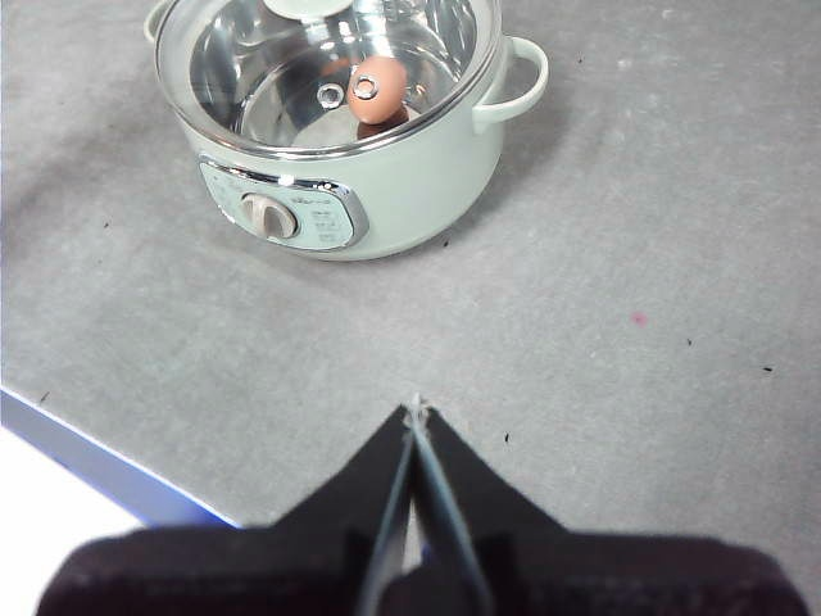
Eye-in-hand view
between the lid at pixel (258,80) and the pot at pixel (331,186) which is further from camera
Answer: The lid.
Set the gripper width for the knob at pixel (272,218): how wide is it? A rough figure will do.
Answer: 3 centimetres.
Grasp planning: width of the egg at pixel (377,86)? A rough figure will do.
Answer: 4 centimetres.
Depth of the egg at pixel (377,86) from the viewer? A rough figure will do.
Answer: 41 centimetres.
